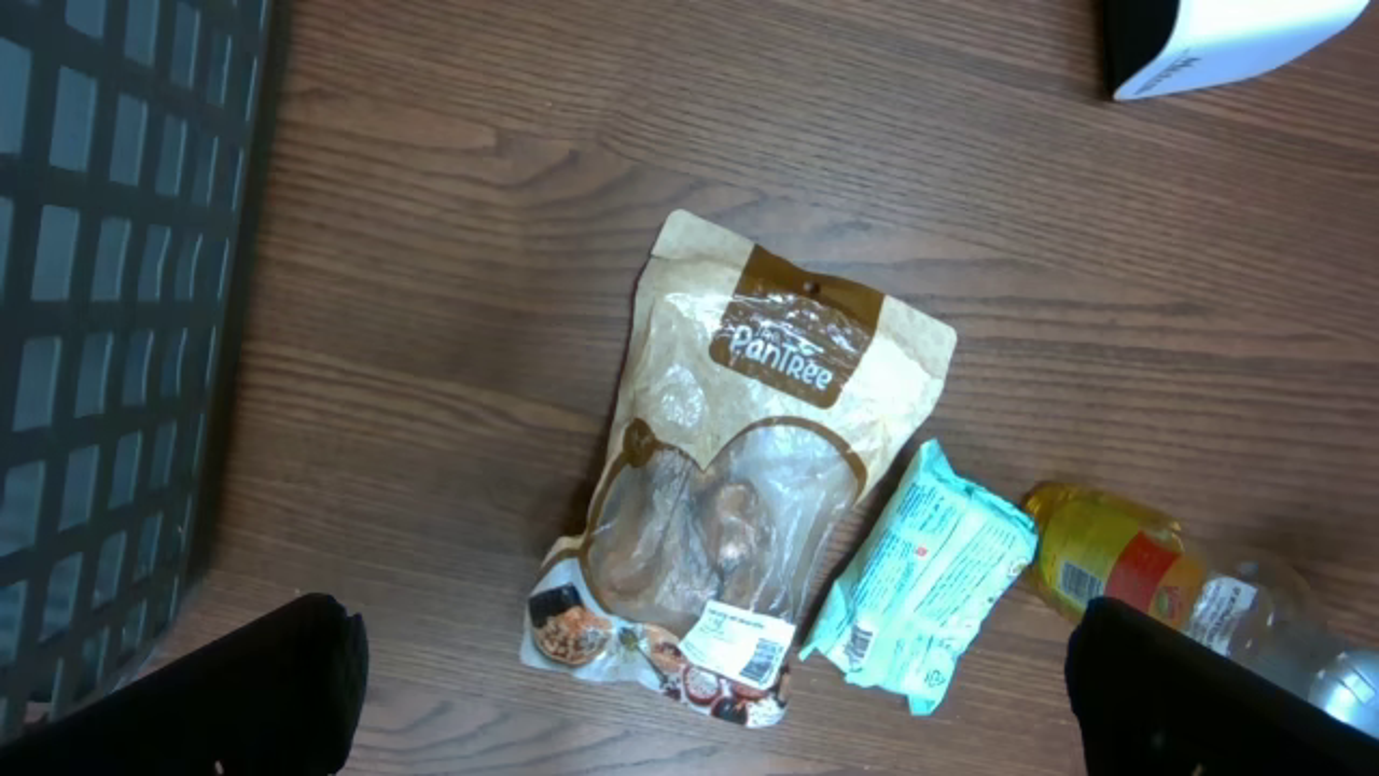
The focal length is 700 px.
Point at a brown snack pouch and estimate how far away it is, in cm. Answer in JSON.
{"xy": [787, 365], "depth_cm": 33.2}
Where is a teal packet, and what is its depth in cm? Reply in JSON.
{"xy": [944, 552], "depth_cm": 33.6}
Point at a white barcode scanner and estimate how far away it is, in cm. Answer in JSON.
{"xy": [1186, 44], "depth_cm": 29.3}
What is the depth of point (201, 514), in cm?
31.2
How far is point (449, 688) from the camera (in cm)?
35.8
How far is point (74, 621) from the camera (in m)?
0.228
